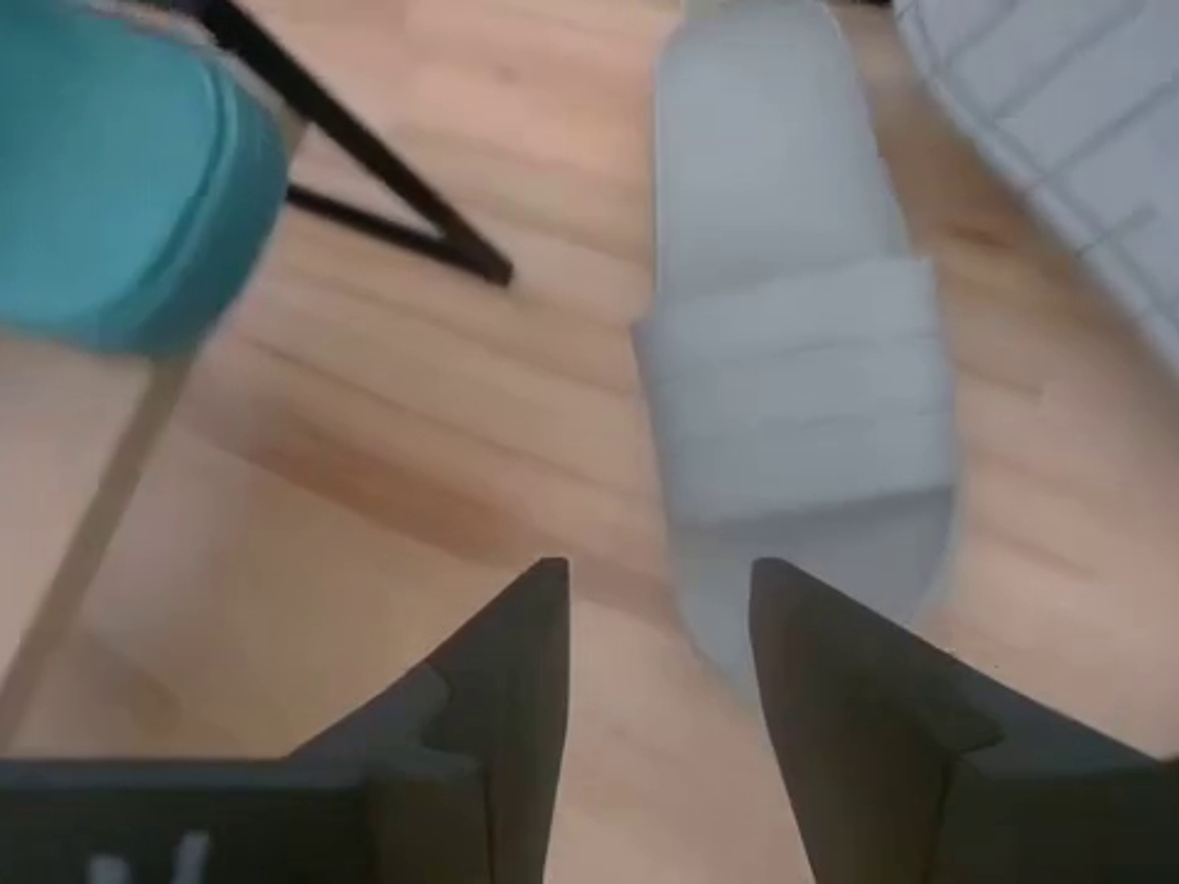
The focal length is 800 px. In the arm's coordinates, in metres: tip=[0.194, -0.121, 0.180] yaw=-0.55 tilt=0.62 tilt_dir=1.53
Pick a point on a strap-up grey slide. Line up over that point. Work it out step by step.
Strap-up grey slide: at (794, 372)
Spot straight below the gripper: (801, 583)
Error right in the picture ≈ 0.005 m
Error up in the picture ≈ 0.064 m
Picture right, in the arm's axes = (cos(yaw), sin(yaw)) = (cos(-0.55), sin(-0.55)) = (0.853, -0.523)
Picture up, in the arm's axes = (-sin(yaw), cos(yaw)) = (0.523, 0.853)
Move = error right * picture right + error up * picture up = 0.005 * (0.853, -0.523) + 0.064 * (0.523, 0.853) = (0.038, 0.052) m
Goal = tip + move = (0.194, -0.121) + (0.038, 0.052) = (0.232, -0.069) m
Length of the move = sqrt(0.038^2 + 0.052^2) = 0.064 m
Lined up before the move (within 0.02 m)? 0.064 >= 0.02, so no
